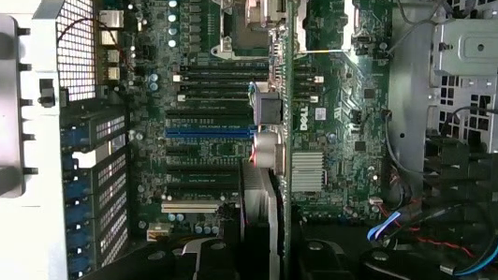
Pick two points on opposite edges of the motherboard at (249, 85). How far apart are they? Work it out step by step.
True size ≈ 29.8 cm
Opposite edges: (112, 89), (387, 83)
Size in the image = √((387 - 112)² + (89 - 83)²) = 275 px
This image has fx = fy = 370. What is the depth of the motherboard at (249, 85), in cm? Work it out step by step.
Distance = focal length × true size / size in the image = 370 × 29.8 / 275 = 40.1 cm
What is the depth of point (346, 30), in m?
0.351
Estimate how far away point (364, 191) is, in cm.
41.6
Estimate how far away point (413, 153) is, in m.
0.424
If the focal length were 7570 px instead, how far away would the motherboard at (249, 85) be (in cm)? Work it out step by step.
Distance = focal length × true size / size in the image = 7570 × 29.8 / 275 = 820.3 cm
